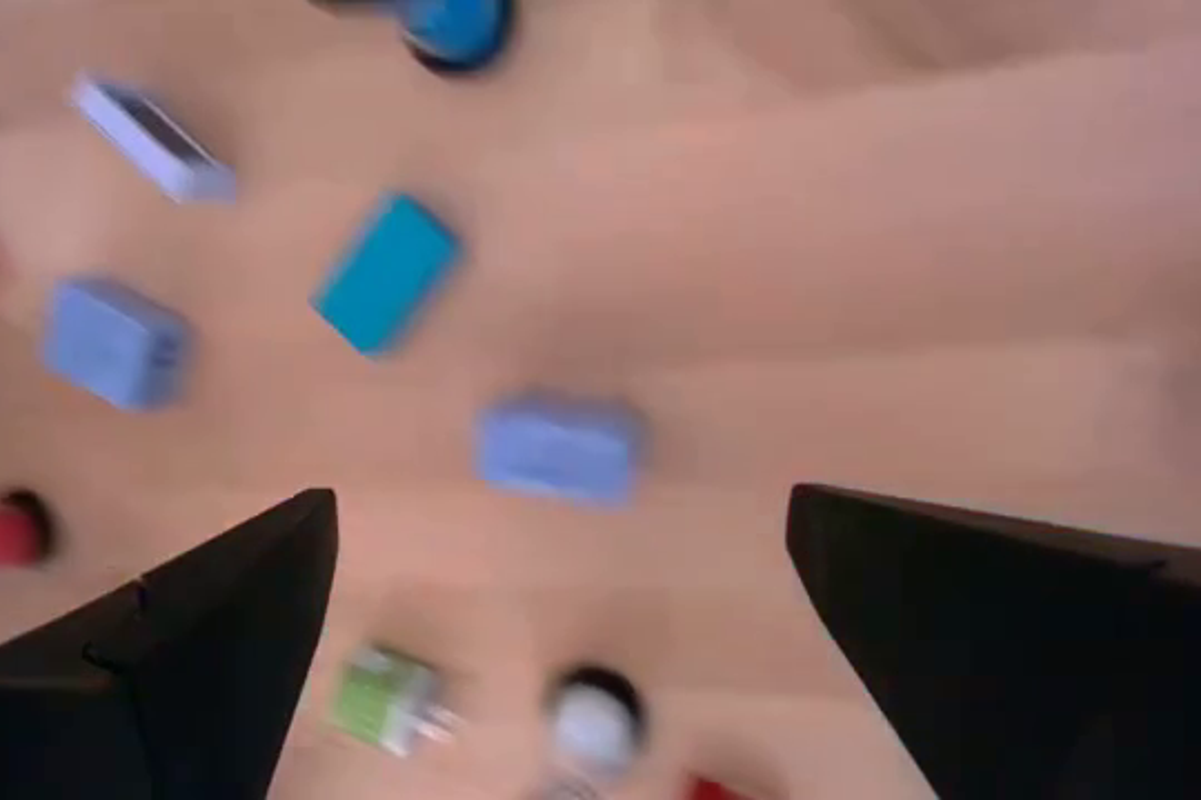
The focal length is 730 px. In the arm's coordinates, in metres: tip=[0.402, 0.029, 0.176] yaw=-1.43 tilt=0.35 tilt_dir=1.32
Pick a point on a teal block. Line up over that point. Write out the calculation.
Teal block: at (381, 285)
Spot straight below the gripper: (688, 343)
Gap right in the image ≈ -0.122 m
Gap up in the image ≈ 0.019 m
Image right, in the arm's axes = (cos(yaw), sin(yaw)) = (cos(-1.43), sin(-1.43)) = (0.140, -0.990)
Image up, in the arm's axes = (-sin(yaw), cos(yaw)) = (0.990, 0.140)
Move = gap right × image right + gap up × image up = -0.122 × (0.140, -0.990) + 0.019 × (0.990, 0.140) = (0.002, 0.123) m
Goal = tip + move = (0.402, 0.029) + (0.002, 0.123) = (0.404, 0.152) m
Distance to move = √(0.002² + 0.123²) = 0.123 m
Lined up before the move (within 0.02 m)? 0.123 ≥ 0.02, so no
